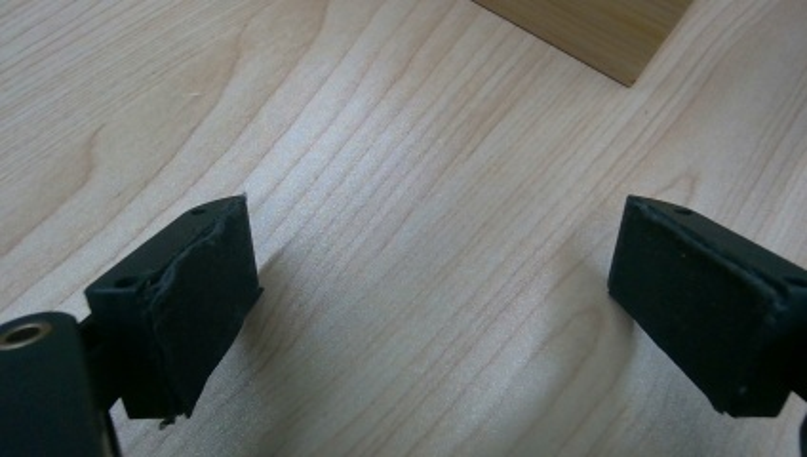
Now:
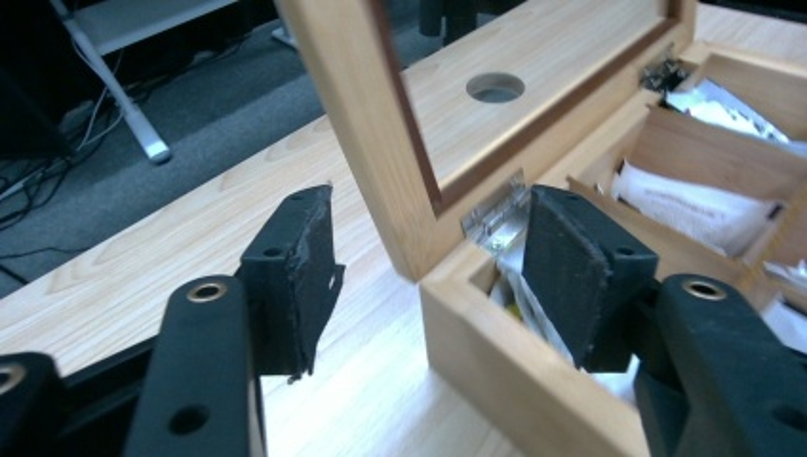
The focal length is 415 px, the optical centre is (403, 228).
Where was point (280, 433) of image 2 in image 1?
out of view
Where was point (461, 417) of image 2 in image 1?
out of view
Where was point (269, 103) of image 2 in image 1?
out of view
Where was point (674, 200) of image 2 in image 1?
out of view
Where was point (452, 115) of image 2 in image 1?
out of view
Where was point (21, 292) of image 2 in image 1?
out of view
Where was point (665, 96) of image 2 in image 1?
out of view
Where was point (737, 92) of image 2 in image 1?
out of view
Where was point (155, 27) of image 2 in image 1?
out of view
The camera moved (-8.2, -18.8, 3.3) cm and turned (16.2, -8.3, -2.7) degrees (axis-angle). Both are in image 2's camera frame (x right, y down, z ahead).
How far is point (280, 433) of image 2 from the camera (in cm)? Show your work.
Same point in image 1: out of view, so can't triangulate
Depth ≈ 18.9 cm
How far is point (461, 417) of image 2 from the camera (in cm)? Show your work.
Same point in image 1: out of view, so can't triangulate
Depth ≈ 18.6 cm
